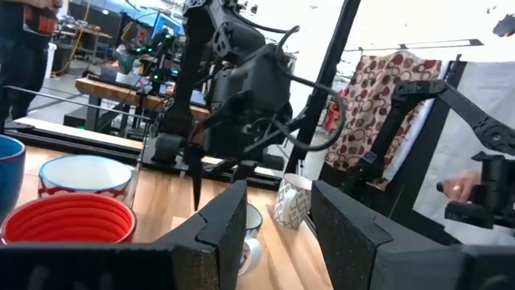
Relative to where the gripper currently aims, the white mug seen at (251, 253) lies two centimetres left and nineteen centimetres down.
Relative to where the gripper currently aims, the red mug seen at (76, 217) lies eighteen centimetres left and eight centimetres down.
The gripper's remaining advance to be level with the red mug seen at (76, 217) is ten centimetres.
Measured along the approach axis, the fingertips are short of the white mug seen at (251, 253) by seventeen centimetres.
